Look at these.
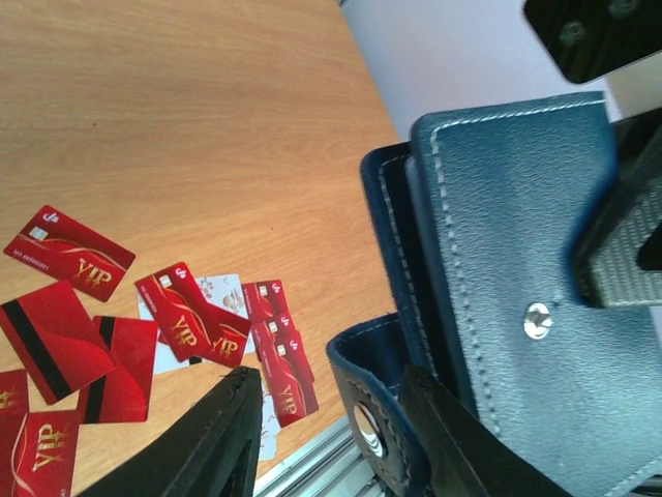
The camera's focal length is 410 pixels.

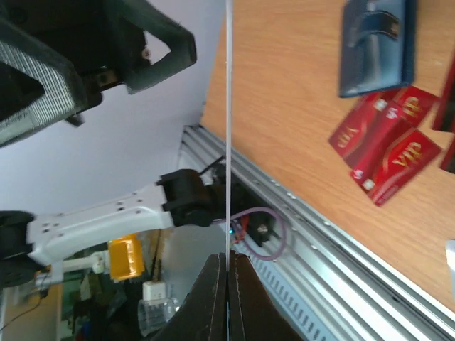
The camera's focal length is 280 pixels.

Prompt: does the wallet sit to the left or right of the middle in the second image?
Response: right

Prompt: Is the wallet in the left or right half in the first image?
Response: right

